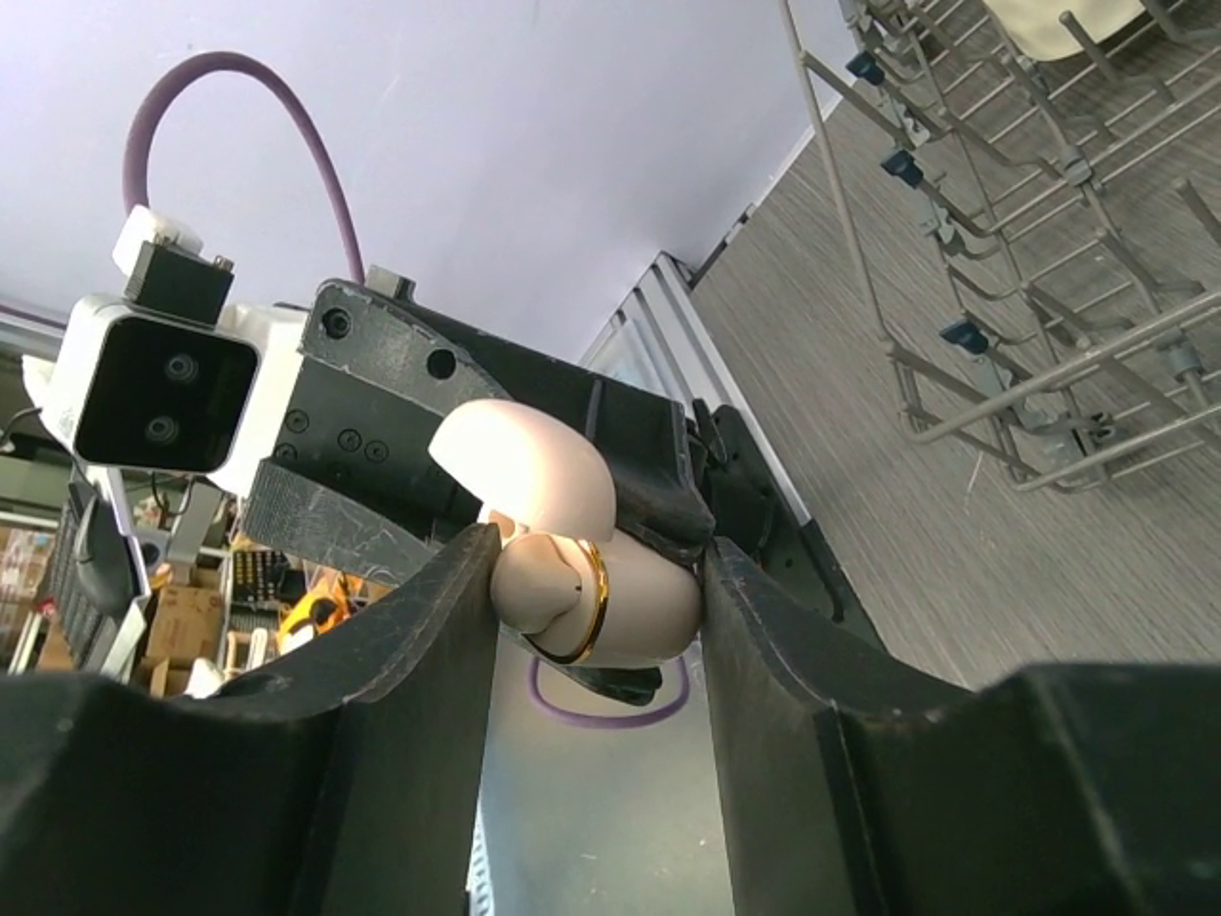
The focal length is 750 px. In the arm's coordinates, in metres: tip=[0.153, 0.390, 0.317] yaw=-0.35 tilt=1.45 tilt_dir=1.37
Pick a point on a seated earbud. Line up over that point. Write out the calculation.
Seated earbud: at (548, 573)
Spot straight below the gripper: (1167, 713)
Error right in the picture: about 0.011 m, ignoring height (the point only appears left of the landing spot because of the viewpoint)
Error up in the picture: about -0.014 m, ignoring height (the point only appears above the landing spot because of the viewpoint)
Picture right, in the arm's axes = (cos(yaw), sin(yaw)) = (cos(-0.35), sin(-0.35)) = (0.939, -0.343)
Picture up, in the arm's axes = (-sin(yaw), cos(yaw)) = (0.343, 0.939)
Move = error right * picture right + error up * picture up = 0.011 * (0.939, -0.343) + (-0.014) * (0.343, 0.939) = (0.006, -0.017) m
New position = tip + move = (0.153, 0.390) + (0.006, -0.017) = (0.159, 0.373) m
Length of the move = sqrt(0.006^2 + (-0.017)^2) = 0.018 m
Lined up before moving (within 0.02 m)? 0.018 < 0.02, so yes
